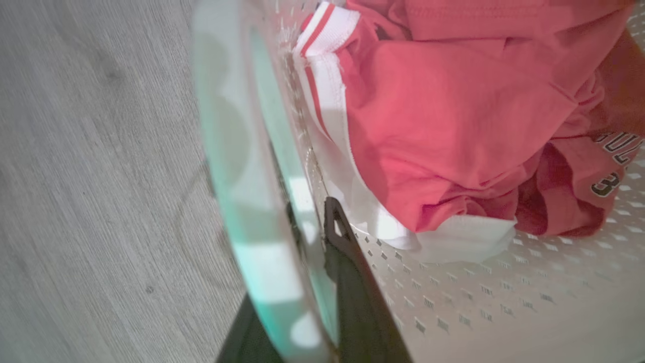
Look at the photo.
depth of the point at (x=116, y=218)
I'd say 28.3 centimetres.
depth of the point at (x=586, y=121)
I'd say 18.1 centimetres.
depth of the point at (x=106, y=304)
I'd say 30.0 centimetres.
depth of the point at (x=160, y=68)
I'd say 26.4 centimetres.
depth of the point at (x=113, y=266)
I'd say 29.2 centimetres.
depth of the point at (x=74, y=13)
I'd say 25.3 centimetres.
